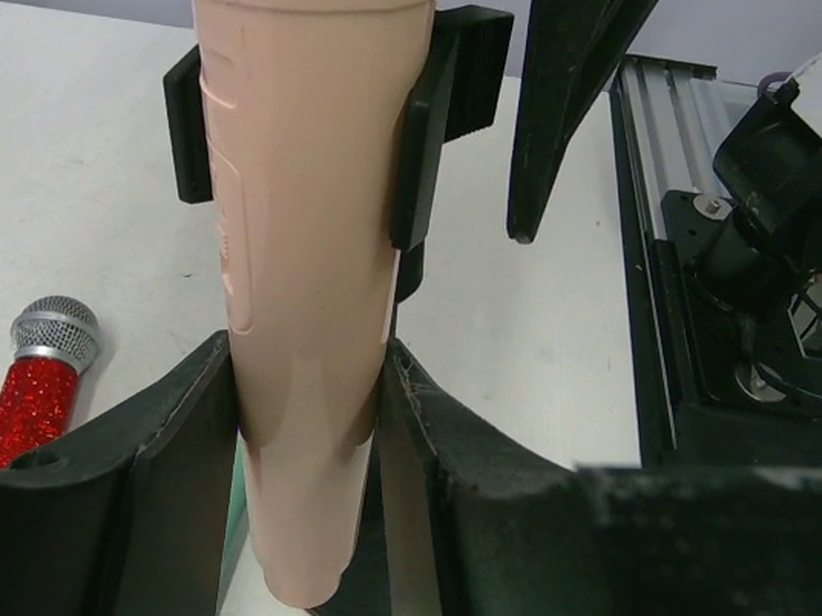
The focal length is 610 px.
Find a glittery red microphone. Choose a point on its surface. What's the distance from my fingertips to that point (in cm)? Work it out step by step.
Where the fingertips would meet: pixel (307, 349), depth: about 14.9 cm
Glittery red microphone: pixel (57, 333), depth: about 34.9 cm
Ahead = object depth - fingertip depth = 34.9 - 14.9 = 20.0 cm
Right of the fingertips: about -15.2 cm
Down from the fingertips: about 1.4 cm
Total distance = sqrt(ahead^2 + right^2 + down^2) = sqrt(20.0^2 + (-15.2)^2 + 1.4^2) = 25.2 cm
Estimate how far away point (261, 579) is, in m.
0.309
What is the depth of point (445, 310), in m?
0.422
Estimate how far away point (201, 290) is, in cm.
42.9
